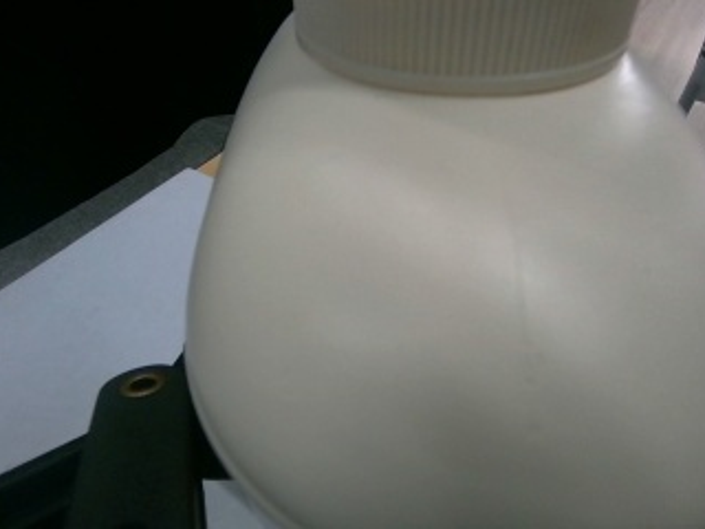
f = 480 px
- Report the point-to-point distance between the spot at pixel (84, 349) and the spot at pixel (126, 276). I need it in cm. Reply in plain English.
- About 7.5 centimetres.
- Does the spot at pixel (95, 327) sit beyond the 81 centimetres mark from the camera? Answer yes or no.
- No
- Quick one: the spot at pixel (146, 170) nearer the lens than the spot at pixel (144, 340)? Answer yes or no.
- No
- How much is the distance from the spot at pixel (14, 417) to the spot at pixel (106, 336)? I need it in cm. Reply in plain English.
- About 7.8 centimetres.
- Say the depth of the spot at pixel (106, 336). I need it in cm. Reply in plain English.
- 38.3 centimetres.
- Next, the distance between the spot at pixel (144, 340) and the spot at pixel (146, 170). I need it in cm. Reply in plain English.
- Best guess: 134.8 centimetres.
- Let me know the depth of the spot at pixel (84, 349). I need it in cm. Reply in plain English.
- Estimated at 37.6 centimetres.
